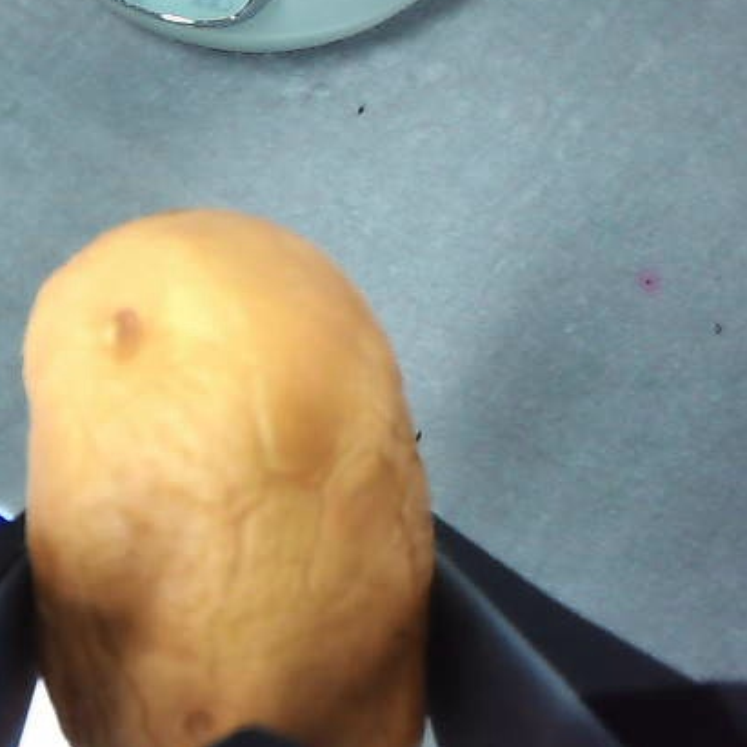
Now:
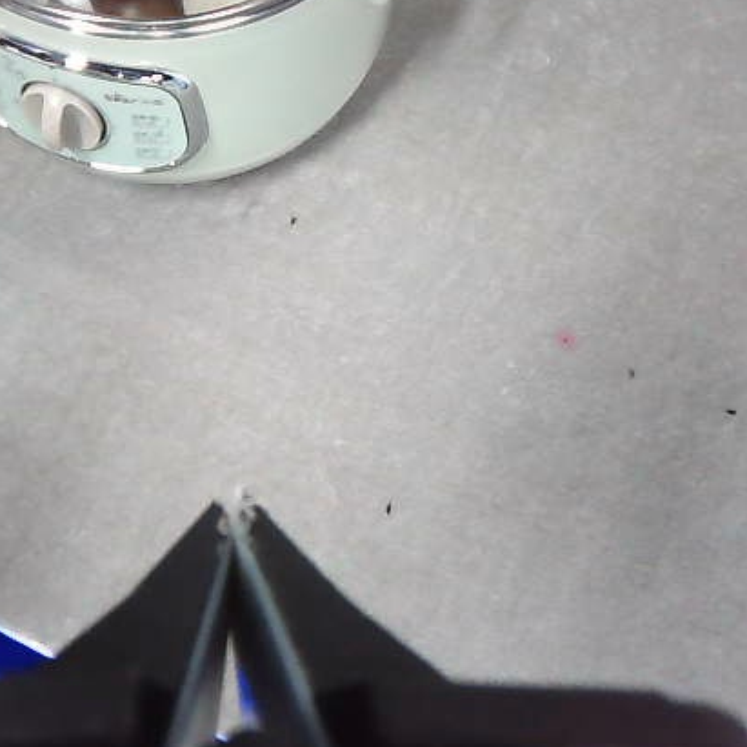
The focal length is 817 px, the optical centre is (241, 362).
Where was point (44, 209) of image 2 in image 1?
[90, 63]
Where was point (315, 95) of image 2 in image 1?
out of view
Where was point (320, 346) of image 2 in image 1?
[370, 251]
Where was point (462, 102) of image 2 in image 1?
[573, 2]
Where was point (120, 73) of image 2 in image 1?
out of view
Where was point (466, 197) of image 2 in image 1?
[560, 108]
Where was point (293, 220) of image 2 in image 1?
[361, 110]
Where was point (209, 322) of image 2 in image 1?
[251, 209]
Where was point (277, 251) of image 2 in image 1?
[337, 142]
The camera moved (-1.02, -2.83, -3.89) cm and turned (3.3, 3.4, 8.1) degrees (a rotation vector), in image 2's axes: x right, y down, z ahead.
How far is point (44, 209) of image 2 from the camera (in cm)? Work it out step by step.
Same point in image 1: (90, 63)
Lens distortion: small
Corrected for the turn = (90, 63) rotated by (-3.3, -3.4, -8.1) degrees = (5, 139)
Shift in y = 139 - 209 = -70 px
Pixels from centre = 139 - 362 = -223 px
Depth = (focal length * move down - pixels from centre * move ahead) / shift = (817 * (-2.83) - (-223) * (-3.89)) / (-70) = (-2312.11 - 867.47) / (-70) = -3179.58 / (-70) = 45.4 cm
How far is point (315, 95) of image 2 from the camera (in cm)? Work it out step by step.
Same point in image 1: out of view, so can't triangulate
Depth by eye ~ 40.8 cm
